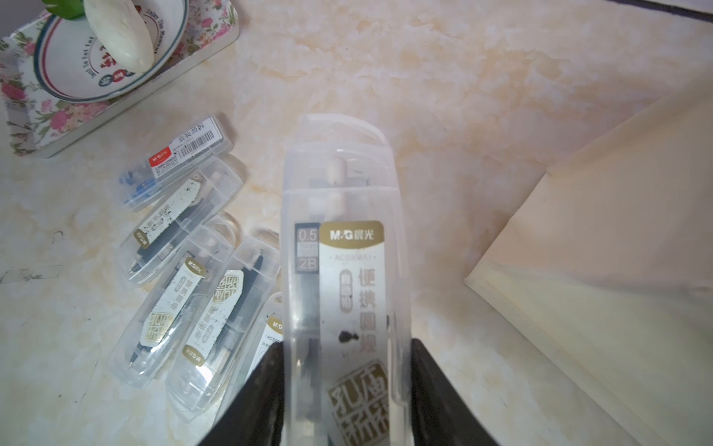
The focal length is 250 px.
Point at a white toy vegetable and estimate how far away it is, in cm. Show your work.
Location: (117, 23)
Edges: (102, 43), (142, 18)
Apparent span = √((142 − 102)² + (43 − 18)²) = 47 px
True span ≈ 5.0 cm
Depth = focal length × true span ÷ apparent span = 250 × 5.0 ÷ 47 = 26.6 cm
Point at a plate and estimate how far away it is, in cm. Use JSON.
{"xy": [80, 75], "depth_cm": 31.0}
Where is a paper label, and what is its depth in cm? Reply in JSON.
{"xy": [191, 271], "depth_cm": 21.8}
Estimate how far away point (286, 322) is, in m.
0.083
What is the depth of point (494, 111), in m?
0.246
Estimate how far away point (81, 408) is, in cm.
21.3
